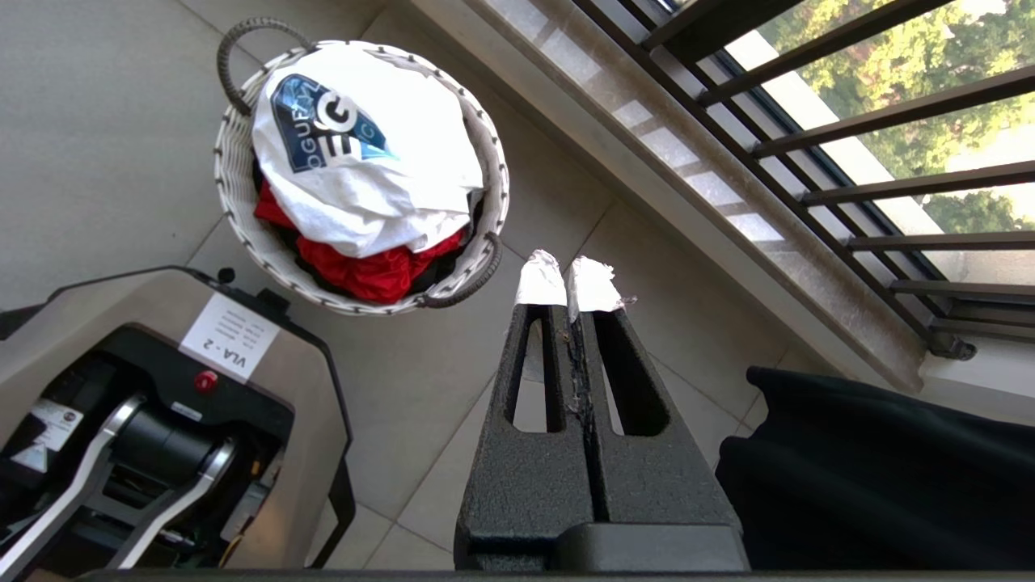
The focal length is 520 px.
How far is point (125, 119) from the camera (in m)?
1.085
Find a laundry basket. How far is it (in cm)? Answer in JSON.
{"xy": [235, 156], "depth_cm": 76.7}
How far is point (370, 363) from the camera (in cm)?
121.5
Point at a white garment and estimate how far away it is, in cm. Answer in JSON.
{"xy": [372, 199], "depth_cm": 68.7}
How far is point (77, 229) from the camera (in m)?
1.072
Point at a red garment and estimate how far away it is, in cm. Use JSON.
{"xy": [375, 277], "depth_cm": 76.3}
